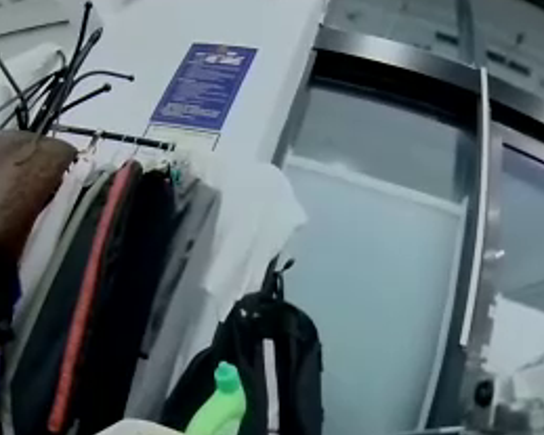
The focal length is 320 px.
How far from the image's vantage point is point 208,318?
712mm

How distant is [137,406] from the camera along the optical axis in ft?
1.715

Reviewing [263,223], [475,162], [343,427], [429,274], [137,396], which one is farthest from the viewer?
[475,162]

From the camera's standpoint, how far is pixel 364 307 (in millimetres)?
1254

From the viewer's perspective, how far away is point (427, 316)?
122.4cm

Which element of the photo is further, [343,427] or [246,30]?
[246,30]

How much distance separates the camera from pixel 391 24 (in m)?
2.096

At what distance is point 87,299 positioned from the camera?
23.03 inches

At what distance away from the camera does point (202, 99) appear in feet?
4.047

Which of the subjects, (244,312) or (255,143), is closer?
(244,312)

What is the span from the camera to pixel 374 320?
48.45 inches

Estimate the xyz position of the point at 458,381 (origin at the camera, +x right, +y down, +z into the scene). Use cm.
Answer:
(74.9, 60.2, 102.6)

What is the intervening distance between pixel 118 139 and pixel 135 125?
0.810ft

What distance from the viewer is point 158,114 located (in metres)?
1.218

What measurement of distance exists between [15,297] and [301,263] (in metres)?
1.046

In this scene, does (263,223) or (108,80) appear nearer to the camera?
(263,223)

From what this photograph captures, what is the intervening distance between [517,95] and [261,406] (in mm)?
2082

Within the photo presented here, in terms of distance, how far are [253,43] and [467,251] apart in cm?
127.5

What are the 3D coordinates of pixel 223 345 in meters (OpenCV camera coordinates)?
(-0.097, 0.254, 0.591)

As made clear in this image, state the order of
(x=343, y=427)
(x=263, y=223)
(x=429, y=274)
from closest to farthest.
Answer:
(x=263, y=223) < (x=343, y=427) < (x=429, y=274)

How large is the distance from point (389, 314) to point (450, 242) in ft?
1.477

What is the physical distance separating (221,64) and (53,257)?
1.039 meters

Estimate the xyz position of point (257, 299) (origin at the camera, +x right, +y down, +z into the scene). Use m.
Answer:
(-0.032, 0.178, 0.675)
